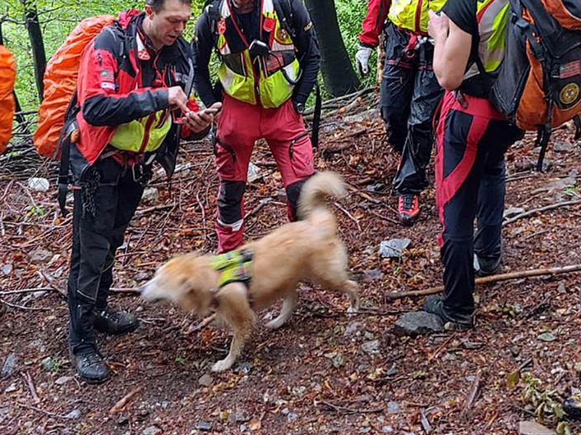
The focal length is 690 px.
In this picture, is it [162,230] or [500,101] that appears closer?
[500,101]

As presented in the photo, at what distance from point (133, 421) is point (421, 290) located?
2.46 metres

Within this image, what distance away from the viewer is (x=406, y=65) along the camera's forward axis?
6412 millimetres

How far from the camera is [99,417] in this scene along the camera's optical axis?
16.6 ft

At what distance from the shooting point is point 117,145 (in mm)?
4960

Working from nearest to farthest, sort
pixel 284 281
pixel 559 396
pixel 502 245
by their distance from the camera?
pixel 559 396 → pixel 284 281 → pixel 502 245

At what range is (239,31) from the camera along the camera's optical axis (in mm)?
5451

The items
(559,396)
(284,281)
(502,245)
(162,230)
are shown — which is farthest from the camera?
(162,230)

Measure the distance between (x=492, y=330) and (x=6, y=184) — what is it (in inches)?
254

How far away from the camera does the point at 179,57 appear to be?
5209 mm

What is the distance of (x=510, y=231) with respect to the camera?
634 cm

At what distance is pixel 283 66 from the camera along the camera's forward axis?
220 inches

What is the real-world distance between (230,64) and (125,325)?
2.36 meters

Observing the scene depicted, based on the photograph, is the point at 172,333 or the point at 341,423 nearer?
the point at 341,423

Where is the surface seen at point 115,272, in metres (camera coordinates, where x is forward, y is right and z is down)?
(7.09, -1.75, 0.55)

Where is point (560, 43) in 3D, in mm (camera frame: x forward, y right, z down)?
(3974, 1579, -1019)

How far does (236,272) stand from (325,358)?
96cm

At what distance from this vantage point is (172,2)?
4650mm

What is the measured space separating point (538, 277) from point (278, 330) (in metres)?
2.16

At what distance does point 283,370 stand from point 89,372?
1492mm

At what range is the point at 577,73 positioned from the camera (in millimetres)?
4101

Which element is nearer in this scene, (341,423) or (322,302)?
(341,423)

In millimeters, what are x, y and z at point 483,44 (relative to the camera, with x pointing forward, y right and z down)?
(4201, 1187, -1064)
